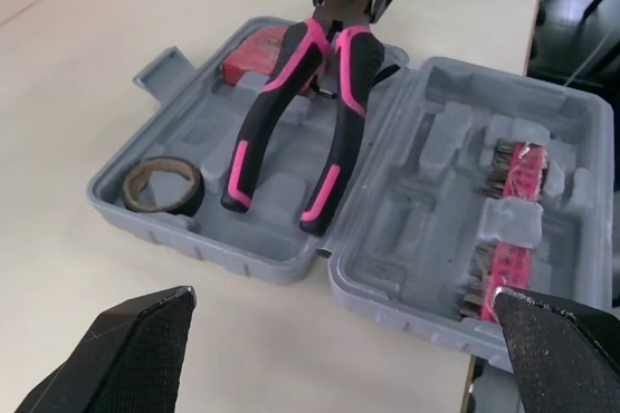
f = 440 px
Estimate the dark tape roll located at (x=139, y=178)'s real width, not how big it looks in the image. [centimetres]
Around 4.2 cm, I'd say.
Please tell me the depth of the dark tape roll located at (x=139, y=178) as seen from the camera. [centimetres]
It's about 23.2 cm away.
